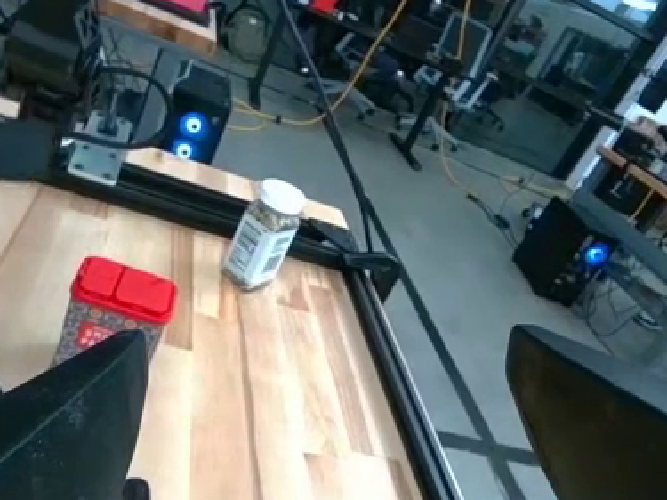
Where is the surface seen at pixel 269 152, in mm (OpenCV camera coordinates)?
(-391, -588, 3494)

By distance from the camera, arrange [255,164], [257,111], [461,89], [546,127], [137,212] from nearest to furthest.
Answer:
[137,212]
[255,164]
[257,111]
[461,89]
[546,127]

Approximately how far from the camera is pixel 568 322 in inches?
132.23

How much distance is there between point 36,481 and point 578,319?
12.205 ft

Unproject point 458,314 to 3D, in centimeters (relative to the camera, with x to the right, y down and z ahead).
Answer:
(59.0, 30.7, 283.1)

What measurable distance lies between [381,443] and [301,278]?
229 millimetres

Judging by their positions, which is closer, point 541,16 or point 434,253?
point 434,253

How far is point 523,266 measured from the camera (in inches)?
145.88

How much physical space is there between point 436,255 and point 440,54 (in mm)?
1843

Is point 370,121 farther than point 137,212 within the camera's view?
Yes

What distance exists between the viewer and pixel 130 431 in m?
0.095

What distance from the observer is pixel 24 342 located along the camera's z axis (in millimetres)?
395

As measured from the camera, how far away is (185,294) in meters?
0.531

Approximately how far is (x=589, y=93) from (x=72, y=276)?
17.656 ft

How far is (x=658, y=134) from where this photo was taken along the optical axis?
360.1 cm

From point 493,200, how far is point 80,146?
177.33 inches

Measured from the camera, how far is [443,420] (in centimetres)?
206.9

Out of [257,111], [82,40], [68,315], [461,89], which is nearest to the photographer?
[68,315]

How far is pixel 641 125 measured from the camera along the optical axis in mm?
3680

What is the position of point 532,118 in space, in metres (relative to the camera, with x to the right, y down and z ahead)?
(1.738, -1.155, 5.268)

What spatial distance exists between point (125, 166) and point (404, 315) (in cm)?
207.4

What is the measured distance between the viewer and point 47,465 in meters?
0.069

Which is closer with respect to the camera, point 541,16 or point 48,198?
point 48,198
